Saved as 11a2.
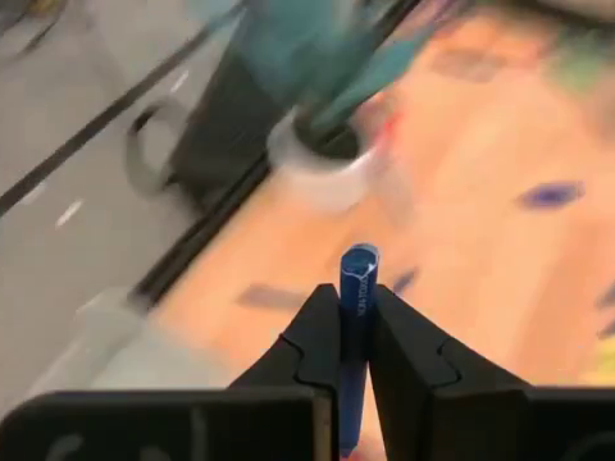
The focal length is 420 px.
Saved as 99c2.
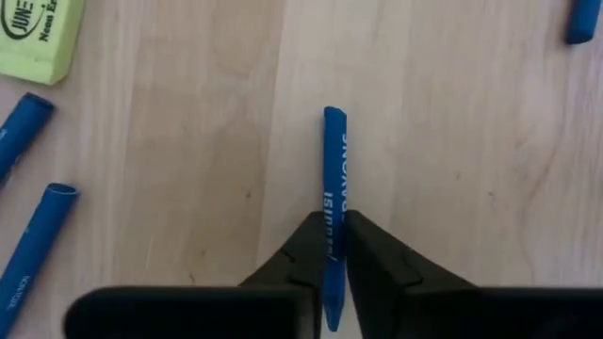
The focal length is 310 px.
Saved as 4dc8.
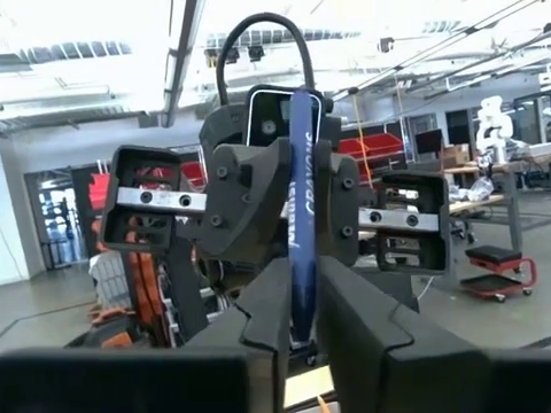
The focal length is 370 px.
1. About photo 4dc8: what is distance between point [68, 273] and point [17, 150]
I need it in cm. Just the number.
185.0
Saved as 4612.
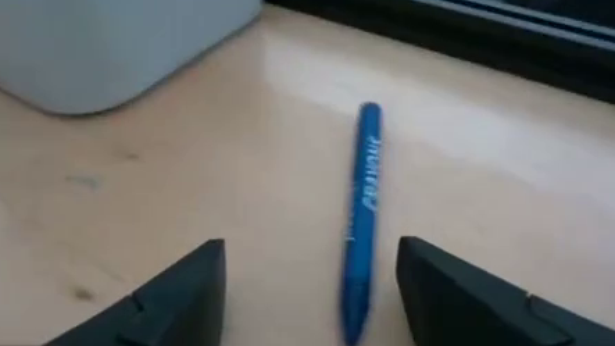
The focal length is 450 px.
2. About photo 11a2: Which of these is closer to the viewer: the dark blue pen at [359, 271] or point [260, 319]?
dark blue pen at [359, 271]
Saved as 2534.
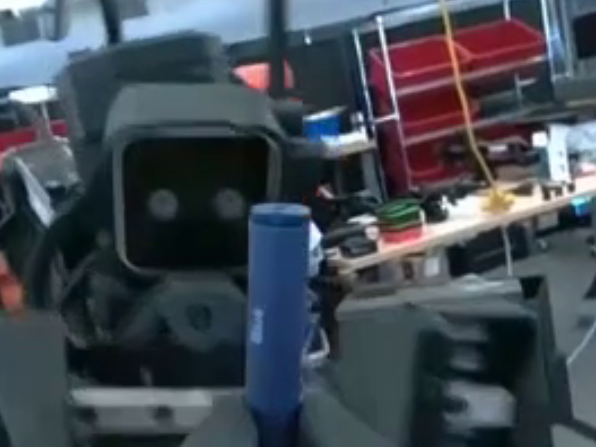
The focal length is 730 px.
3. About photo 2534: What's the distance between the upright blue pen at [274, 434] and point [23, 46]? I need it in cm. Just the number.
543.6
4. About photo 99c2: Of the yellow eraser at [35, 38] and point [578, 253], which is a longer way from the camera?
point [578, 253]
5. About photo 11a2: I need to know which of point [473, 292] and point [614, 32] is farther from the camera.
point [614, 32]
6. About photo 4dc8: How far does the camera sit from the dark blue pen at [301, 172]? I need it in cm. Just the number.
11.9
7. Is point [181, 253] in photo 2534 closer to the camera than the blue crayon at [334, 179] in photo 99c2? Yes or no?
No
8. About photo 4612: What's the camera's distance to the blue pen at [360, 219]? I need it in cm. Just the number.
12.5
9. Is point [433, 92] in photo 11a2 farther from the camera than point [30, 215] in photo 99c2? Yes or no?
Yes
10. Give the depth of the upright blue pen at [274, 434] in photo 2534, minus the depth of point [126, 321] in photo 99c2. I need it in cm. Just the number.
6.1
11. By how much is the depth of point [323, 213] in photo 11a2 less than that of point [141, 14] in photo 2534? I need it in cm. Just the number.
459.3
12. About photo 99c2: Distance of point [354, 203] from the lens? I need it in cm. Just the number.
10.5
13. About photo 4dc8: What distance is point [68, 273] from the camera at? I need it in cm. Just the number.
532.3
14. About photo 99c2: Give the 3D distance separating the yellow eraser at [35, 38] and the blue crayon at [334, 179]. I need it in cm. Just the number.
10.1
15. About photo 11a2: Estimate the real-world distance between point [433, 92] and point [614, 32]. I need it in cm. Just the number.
28.0
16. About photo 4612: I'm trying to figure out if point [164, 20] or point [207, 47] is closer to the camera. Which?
point [164, 20]
